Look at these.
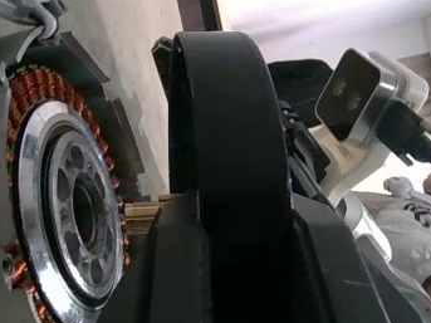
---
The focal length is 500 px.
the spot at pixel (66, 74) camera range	146 mm
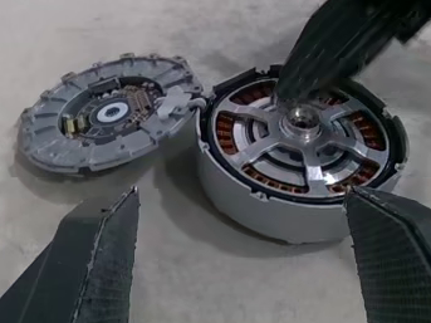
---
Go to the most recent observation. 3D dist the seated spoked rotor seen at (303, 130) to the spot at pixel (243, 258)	59 mm
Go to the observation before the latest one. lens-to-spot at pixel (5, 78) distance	99 mm
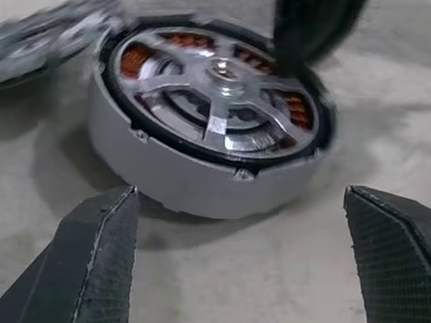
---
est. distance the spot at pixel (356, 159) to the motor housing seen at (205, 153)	75 mm
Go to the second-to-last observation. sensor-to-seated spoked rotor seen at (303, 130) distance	206 mm
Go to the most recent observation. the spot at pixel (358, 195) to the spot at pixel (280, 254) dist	62 mm
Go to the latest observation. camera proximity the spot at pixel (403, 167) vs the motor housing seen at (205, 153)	the motor housing seen at (205, 153)
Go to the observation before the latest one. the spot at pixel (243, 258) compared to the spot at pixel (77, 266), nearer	the spot at pixel (77, 266)
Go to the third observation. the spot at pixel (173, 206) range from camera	162 mm
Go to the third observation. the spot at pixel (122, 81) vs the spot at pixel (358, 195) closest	the spot at pixel (358, 195)
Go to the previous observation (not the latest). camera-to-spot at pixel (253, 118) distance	212 mm
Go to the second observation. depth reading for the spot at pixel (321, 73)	216 mm
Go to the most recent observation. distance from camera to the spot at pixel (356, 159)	197 mm
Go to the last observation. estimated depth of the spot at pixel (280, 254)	163 mm
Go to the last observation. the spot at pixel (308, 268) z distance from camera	161 mm
